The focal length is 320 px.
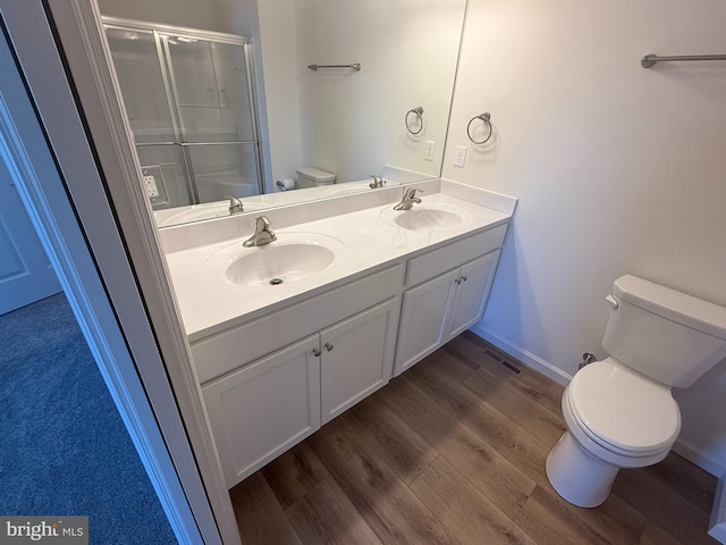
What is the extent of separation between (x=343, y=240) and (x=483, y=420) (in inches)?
44.3

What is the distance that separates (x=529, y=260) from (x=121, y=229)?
182 centimetres

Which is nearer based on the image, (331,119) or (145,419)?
(145,419)

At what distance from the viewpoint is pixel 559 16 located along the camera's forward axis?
53.7 inches

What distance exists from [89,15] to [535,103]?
1.70 m

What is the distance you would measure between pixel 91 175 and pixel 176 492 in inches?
28.1

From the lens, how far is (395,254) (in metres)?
1.26

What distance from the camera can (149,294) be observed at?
0.50 m

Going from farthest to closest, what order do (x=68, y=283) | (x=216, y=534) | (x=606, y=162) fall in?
1. (x=606, y=162)
2. (x=216, y=534)
3. (x=68, y=283)

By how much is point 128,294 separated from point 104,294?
3cm

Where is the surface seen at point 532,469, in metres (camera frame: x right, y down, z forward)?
(0.73, 0.85, 1.39)

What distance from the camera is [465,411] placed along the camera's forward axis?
163 cm

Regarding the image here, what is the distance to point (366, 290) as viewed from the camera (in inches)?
47.3

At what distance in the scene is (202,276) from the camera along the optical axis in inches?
41.0

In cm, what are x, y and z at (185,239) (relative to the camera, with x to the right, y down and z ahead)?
(-67, -13, 121)

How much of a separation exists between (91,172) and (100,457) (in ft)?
4.99

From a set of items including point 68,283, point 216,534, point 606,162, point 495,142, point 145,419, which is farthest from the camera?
point 495,142

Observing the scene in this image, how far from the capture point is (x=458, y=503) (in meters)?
1.25

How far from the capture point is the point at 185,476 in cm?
71

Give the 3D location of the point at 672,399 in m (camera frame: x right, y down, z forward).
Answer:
(1.18, 0.48, 1.23)

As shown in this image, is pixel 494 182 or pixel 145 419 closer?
pixel 145 419

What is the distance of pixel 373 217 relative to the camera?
1660 mm

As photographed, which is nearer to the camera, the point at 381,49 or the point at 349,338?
the point at 349,338
